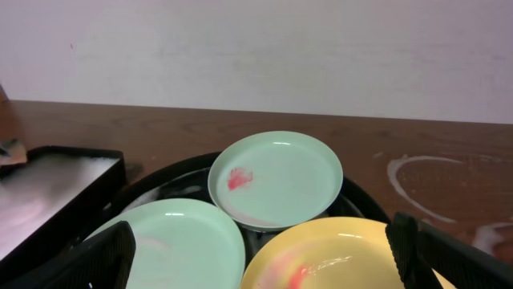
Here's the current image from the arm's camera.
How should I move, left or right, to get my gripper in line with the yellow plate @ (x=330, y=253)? right
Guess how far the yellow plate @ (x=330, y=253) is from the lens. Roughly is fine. approximately 27 centimeters
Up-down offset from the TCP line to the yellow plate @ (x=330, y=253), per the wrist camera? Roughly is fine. 14 centimeters down
